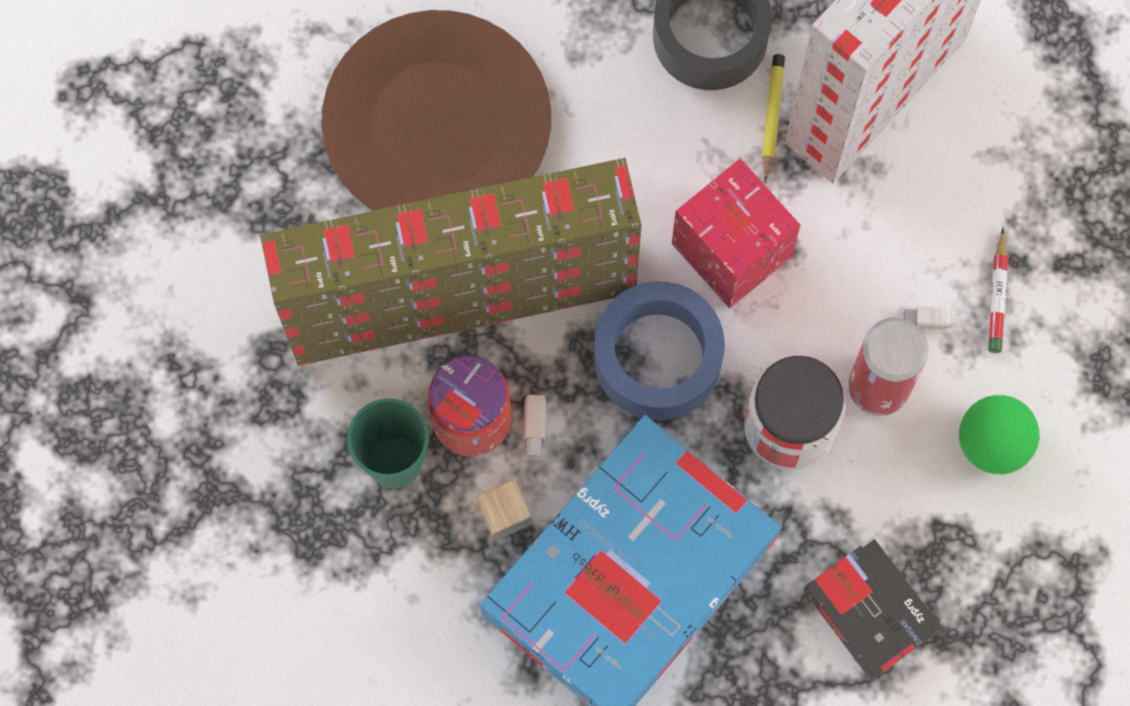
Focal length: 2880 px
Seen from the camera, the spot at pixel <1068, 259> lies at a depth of two hundred forty-seven centimetres.
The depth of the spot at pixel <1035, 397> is two hundred forty-four centimetres.
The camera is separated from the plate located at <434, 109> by two hundred fifty centimetres.
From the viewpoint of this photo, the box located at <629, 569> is two hundred thirty-five centimetres away.
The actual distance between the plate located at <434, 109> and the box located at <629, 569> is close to forty-five centimetres.
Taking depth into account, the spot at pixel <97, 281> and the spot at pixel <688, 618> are fifty-nine centimetres apart.
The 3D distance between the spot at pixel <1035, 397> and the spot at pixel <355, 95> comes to sixty-four centimetres.
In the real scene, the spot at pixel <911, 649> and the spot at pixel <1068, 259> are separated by thirty-seven centimetres, point to point.
